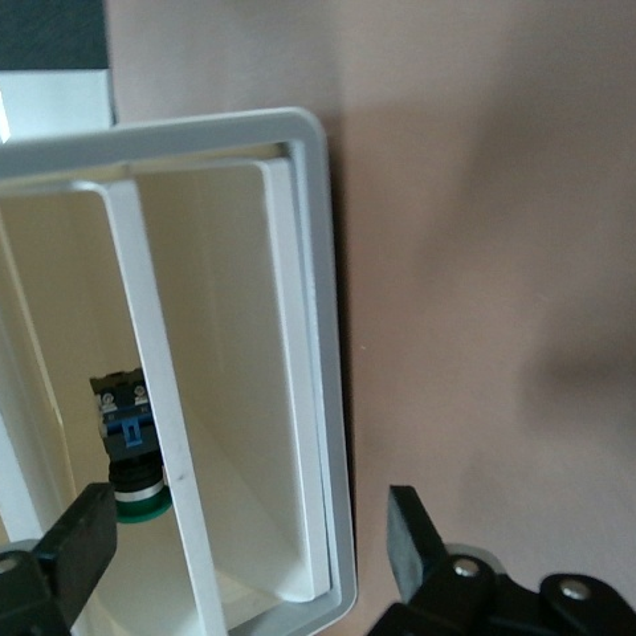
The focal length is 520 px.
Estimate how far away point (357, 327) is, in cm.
24.0
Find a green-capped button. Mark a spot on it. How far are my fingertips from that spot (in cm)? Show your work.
Where the fingertips would meet: at (250, 517), depth ≈ 16.4 cm
Green-capped button: at (129, 457), depth ≈ 25.4 cm
Forward = object depth − fingertip depth = 25.4 − 16.4 = 9.0 cm
Right of the fingertips ≈ -6.6 cm
Down from the fingertips ≈ 0.4 cm
Total distance = √(forward² + right² + down²) = √(9.0² + (-6.6)² + 0.4²) = 11.2 cm
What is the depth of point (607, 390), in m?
0.14
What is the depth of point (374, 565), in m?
0.28
